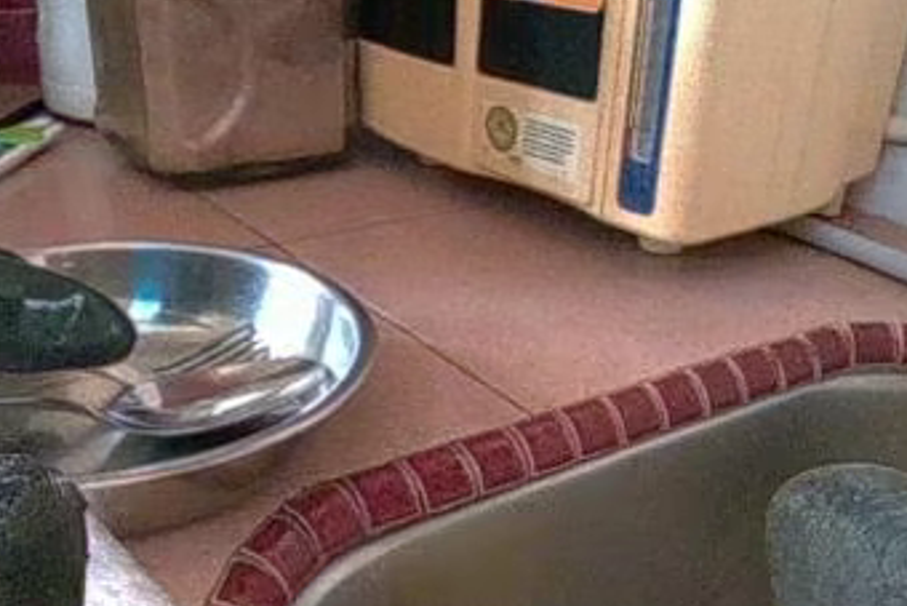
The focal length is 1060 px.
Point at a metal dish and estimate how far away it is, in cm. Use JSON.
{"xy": [185, 294], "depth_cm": 35.2}
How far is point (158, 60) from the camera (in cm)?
48.2
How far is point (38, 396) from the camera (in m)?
0.306
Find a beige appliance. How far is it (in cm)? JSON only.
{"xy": [646, 28], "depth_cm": 37.4}
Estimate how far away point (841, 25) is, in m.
0.394
